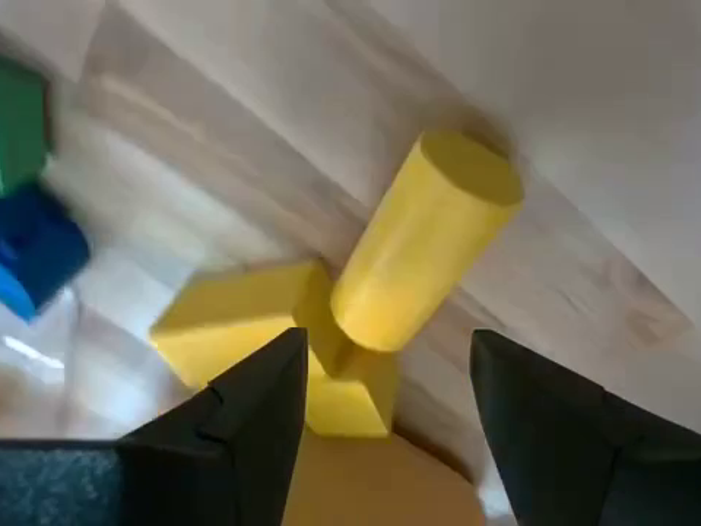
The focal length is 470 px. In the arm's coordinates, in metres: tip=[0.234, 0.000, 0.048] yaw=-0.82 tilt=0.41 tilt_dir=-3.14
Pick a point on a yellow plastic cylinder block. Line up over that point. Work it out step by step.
Yellow plastic cylinder block: at (425, 240)
Going straight down, the gripper lands at: (409, 293)
Offset right in the picture ≈ 0.002 m
Offset up in the picture ≈ 0.017 m
Picture right, in the arm's axes = (cos(yaw), sin(yaw)) = (cos(-0.82), sin(-0.82)) = (0.682, -0.731)
Picture up, in the arm's axes = (-sin(yaw), cos(yaw)) = (0.731, 0.682)
Move = offset right · picture right + offset up · picture up = 0.002 · (0.682, -0.731) + 0.017 · (0.731, 0.682) = (0.014, 0.010) m
Target = tip + move = (0.234, 0.000) + (0.014, 0.010) = (0.248, 0.010) m
Distance to move = √(0.014² + 0.010²) = 0.017 m
Lined up already (within 0.02 m)? 0.017 < 0.02, so yes
